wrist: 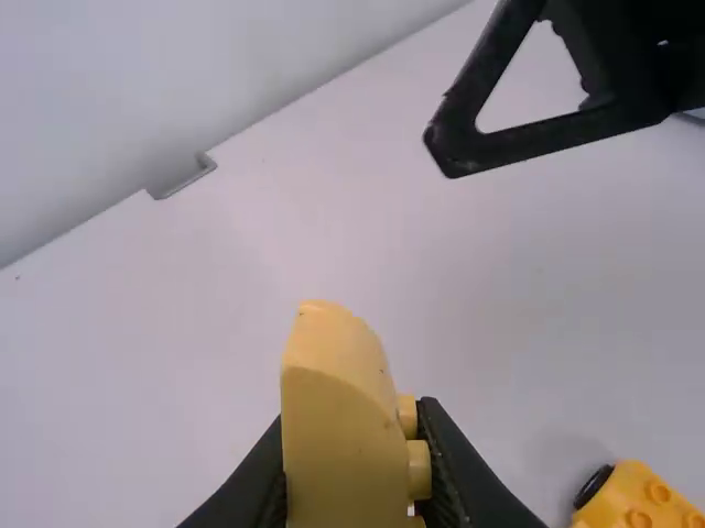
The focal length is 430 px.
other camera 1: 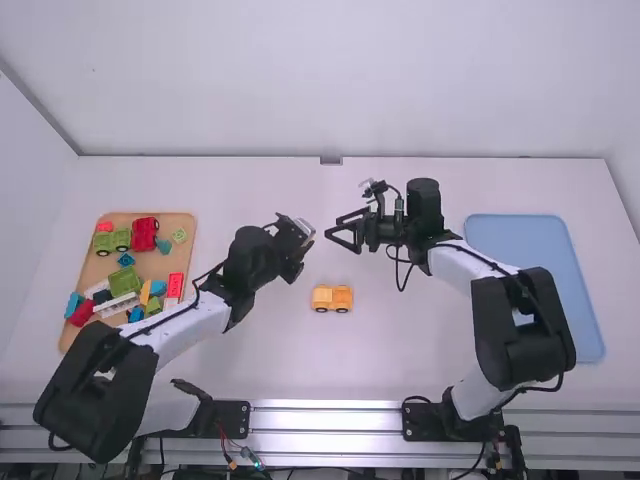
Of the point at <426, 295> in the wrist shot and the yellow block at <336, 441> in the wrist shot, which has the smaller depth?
Closer: the yellow block at <336, 441> in the wrist shot
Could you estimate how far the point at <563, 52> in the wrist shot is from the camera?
Estimated at 469 millimeters.
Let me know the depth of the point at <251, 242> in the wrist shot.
About 343 millimeters from the camera.
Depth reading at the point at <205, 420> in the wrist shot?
About 258 millimeters from the camera.
